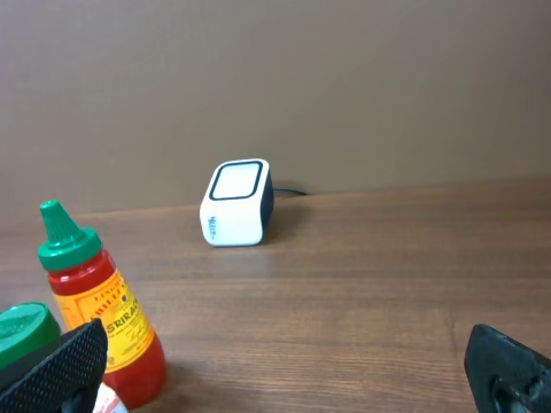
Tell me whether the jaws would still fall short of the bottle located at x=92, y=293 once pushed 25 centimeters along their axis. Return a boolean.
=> False
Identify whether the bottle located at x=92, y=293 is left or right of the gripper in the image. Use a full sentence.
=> Relative to the gripper, the bottle located at x=92, y=293 is on the left.
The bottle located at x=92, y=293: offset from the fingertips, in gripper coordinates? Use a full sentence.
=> Using the gripper's own axes, the move from the fingertips to the bottle located at x=92, y=293 is 13.9 centimeters left, 9.5 centimeters down and 14.1 centimeters forward.
